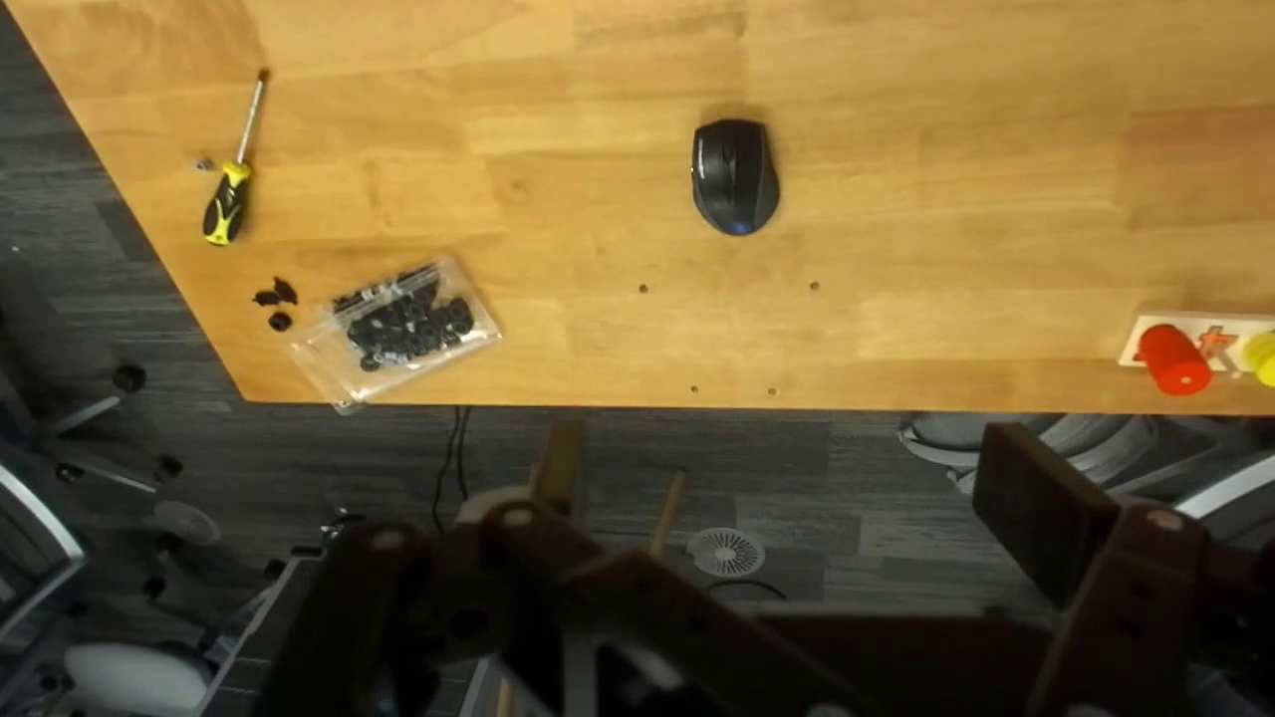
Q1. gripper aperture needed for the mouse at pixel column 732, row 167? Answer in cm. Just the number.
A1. 6.8

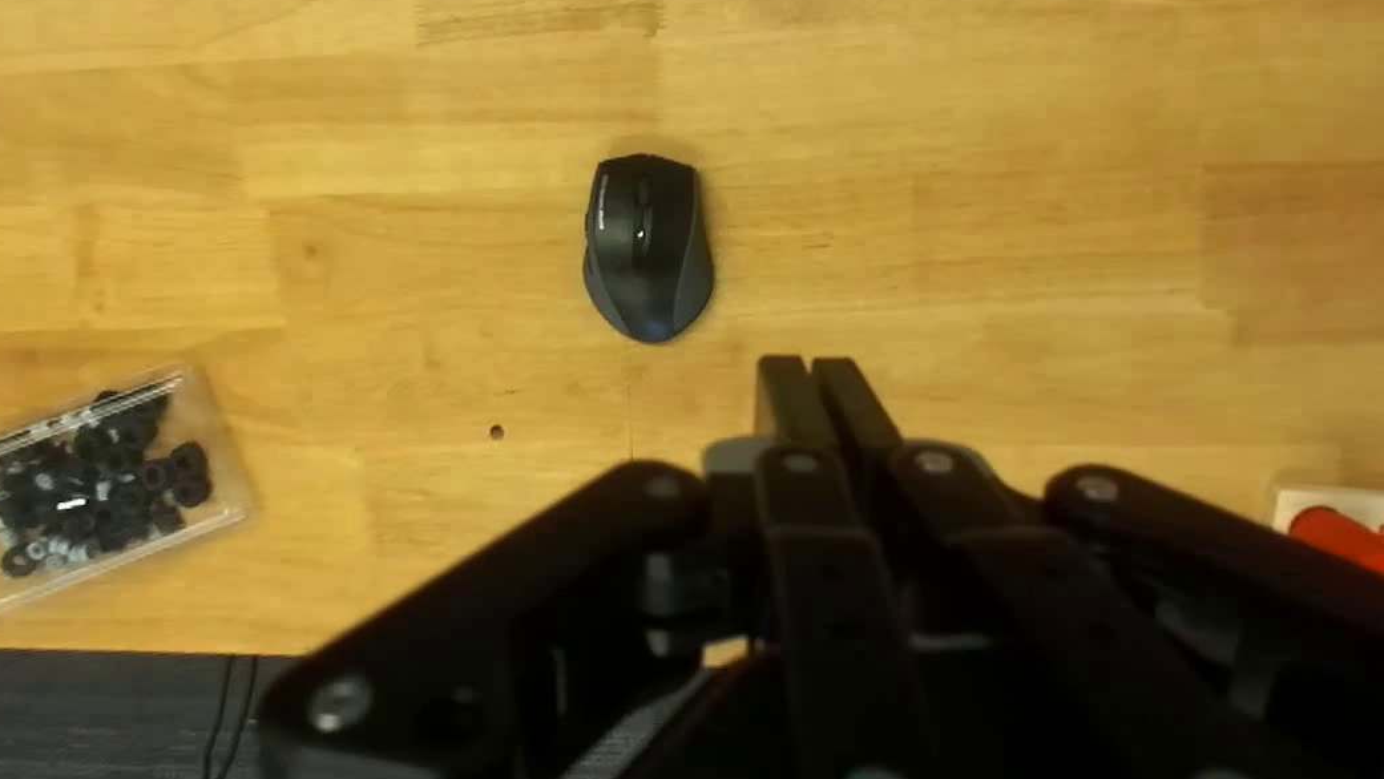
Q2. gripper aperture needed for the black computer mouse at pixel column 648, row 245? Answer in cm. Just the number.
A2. 6.6

